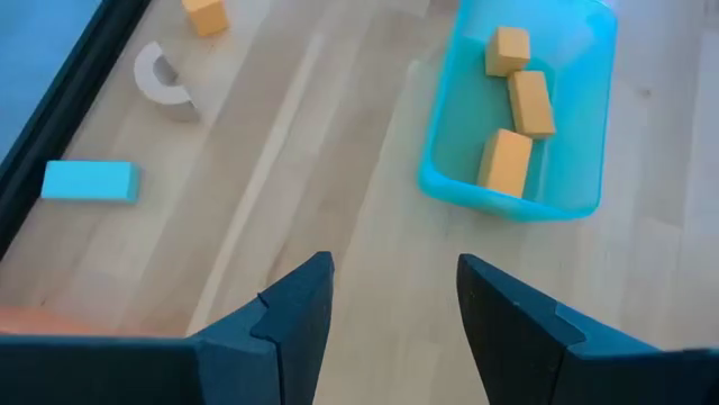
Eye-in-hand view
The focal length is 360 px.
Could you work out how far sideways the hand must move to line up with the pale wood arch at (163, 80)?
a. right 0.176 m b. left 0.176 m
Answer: b. left 0.176 m
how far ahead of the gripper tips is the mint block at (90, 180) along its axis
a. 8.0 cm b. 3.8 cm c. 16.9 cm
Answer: c. 16.9 cm
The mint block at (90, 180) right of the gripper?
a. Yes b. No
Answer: b. No
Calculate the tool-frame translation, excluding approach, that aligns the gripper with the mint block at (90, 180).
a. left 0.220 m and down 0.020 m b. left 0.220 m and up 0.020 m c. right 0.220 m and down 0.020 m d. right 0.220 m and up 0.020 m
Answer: a. left 0.220 m and down 0.020 m
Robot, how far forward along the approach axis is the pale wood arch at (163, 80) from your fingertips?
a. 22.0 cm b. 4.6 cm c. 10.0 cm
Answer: a. 22.0 cm
